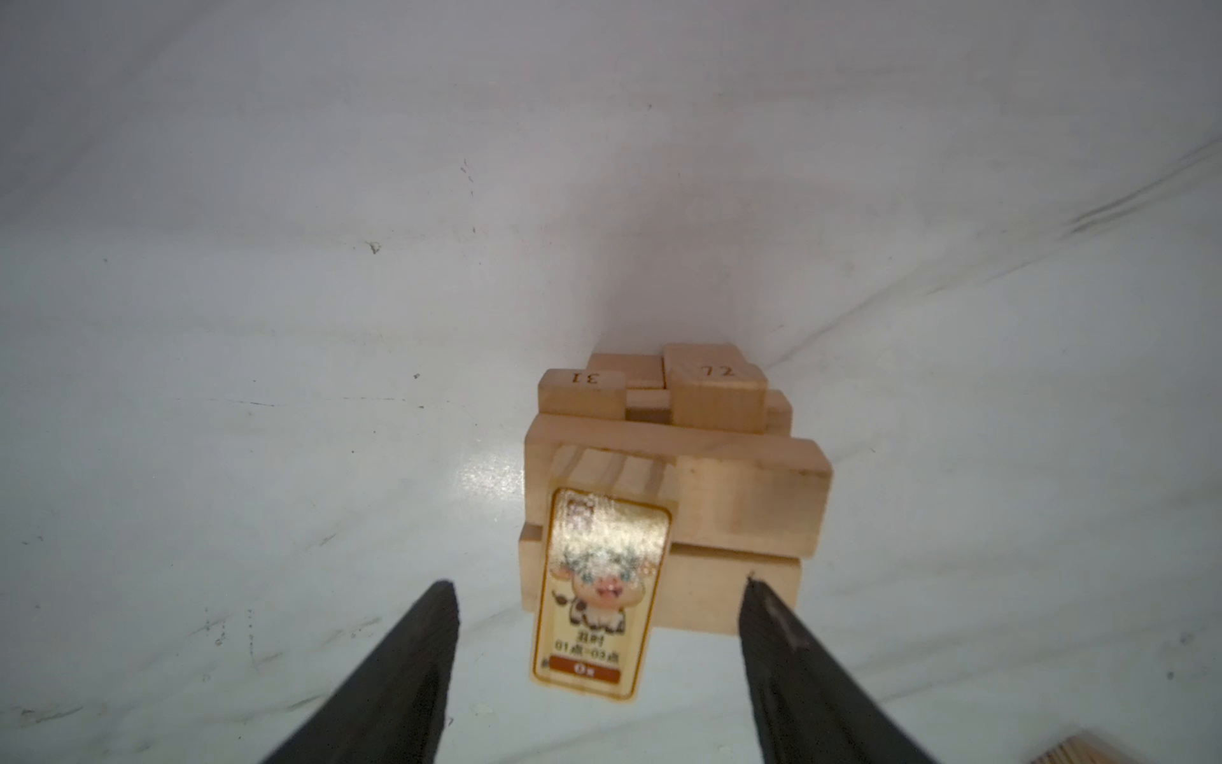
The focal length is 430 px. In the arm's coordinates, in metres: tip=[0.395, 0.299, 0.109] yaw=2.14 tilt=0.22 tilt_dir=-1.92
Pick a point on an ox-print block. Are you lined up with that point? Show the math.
Ox-print block: pixel (606, 542)
Spot straight below the gripper: (595, 585)
Error right in the image ≈ 0.002 m
Error up in the image ≈ 0.012 m
Image right, in the arm's axes = (cos(yaw), sin(yaw)) = (cos(2.14), sin(2.14)) = (-0.539, 0.842)
Image up, in the arm's axes = (-sin(yaw), cos(yaw)) = (-0.842, -0.539)
Move = error right × image right + error up × image up = 0.002 × (-0.539, 0.842) + 0.012 × (-0.842, -0.539) = (-0.011, -0.005) m
Goal = tip + move = (0.395, 0.299) + (-0.011, -0.005) = (0.384, 0.294) m
Distance to move = √((-0.011)² + (-0.005)²) = 0.012 m
Lined up (within 0.02 m)? 0.012 < 0.02, so yes
